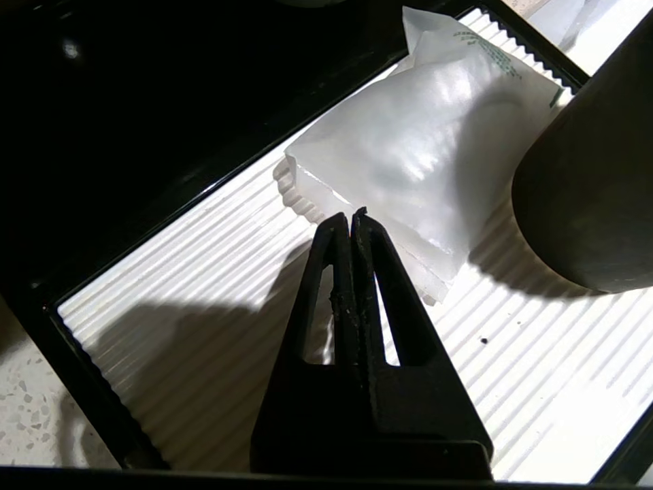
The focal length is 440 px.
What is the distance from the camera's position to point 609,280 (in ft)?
0.452

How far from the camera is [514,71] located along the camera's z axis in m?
0.155

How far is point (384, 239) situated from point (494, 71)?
0.250ft

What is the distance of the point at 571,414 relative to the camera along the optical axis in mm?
135

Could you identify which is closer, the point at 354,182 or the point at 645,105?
the point at 645,105

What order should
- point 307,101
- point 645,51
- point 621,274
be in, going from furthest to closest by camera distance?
point 307,101 > point 621,274 > point 645,51

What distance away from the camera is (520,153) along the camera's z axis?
0.510 ft

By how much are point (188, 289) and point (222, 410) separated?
38mm

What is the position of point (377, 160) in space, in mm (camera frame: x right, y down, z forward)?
(16, -26, 140)

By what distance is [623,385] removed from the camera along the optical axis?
139 mm

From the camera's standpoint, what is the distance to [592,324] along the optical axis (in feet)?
0.474

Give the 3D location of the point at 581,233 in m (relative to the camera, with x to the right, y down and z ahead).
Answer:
(0.073, -0.003, 0.128)

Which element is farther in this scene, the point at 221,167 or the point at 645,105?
the point at 221,167

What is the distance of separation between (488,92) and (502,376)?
0.092 meters

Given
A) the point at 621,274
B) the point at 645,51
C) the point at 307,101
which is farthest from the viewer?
the point at 307,101

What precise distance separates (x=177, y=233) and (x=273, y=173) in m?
0.038

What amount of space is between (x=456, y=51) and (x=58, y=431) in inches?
8.26

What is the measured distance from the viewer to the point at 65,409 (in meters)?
0.177

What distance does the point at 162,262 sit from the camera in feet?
0.451

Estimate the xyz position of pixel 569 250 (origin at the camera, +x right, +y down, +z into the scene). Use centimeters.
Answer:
(7.4, 0.2, 13.7)

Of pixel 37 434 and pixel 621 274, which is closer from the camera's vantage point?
pixel 621 274

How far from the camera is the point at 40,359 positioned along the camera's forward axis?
0.599 feet
